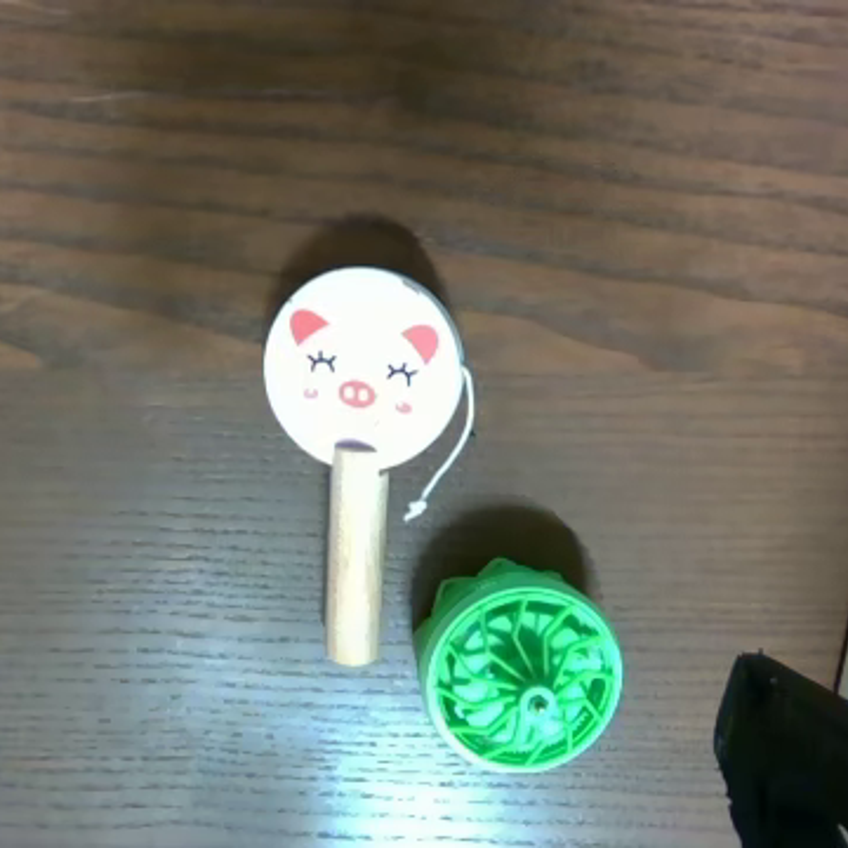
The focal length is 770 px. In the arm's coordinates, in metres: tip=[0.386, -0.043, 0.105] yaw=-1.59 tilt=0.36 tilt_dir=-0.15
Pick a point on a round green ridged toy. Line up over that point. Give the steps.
Round green ridged toy: pixel (519, 672)
Spot straight below the gripper: (318, 505)
Gap right in the image: about 0.050 m
Gap up in the image: about -0.037 m
Image right, in the arm's axes = (cos(yaw), sin(yaw)) = (cos(-1.59), sin(-1.59)) = (-0.019, -1.000)
Image up, in the arm's axes = (-sin(yaw), cos(yaw)) = (1.000, -0.019)
Move = gap right * image right + gap up * image up = 0.050 * (-0.019, -1.000) + (-0.037) * (1.000, -0.019) = (-0.038, -0.049) m
Goal = tip + move = (0.386, -0.043) + (-0.038, -0.049) = (0.348, -0.092) m
Length of the move = sqrt((-0.038)^2 + (-0.049)^2) = 0.062 m
Lined up before the move (within 0.02 m)? 0.062 >= 0.02, so no
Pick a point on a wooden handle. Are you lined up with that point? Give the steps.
Wooden handle: pixel (347, 458)
Spot straight below the gripper: (318, 505)
Gap right in the image: about 0.007 m
Gap up in the image: about 0.016 m
Image right, in the arm's axes = (cos(yaw), sin(yaw)) = (cos(-1.59), sin(-1.59)) = (-0.019, -1.000)
Image up, in the arm's axes = (-sin(yaw), cos(yaw)) = (1.000, -0.019)
Move = gap right * image right + gap up * image up = 0.007 * (-0.019, -1.000) + 0.016 * (1.000, -0.019) = (0.016, -0.007) m
Goal = tip + move = (0.386, -0.043) + (0.016, -0.007) = (0.402, -0.050) m
Length of the move = sqrt(0.016^2 + (-0.007)^2) = 0.017 m
Lined up (within 0.02 m)? 0.017 < 0.02, so yes
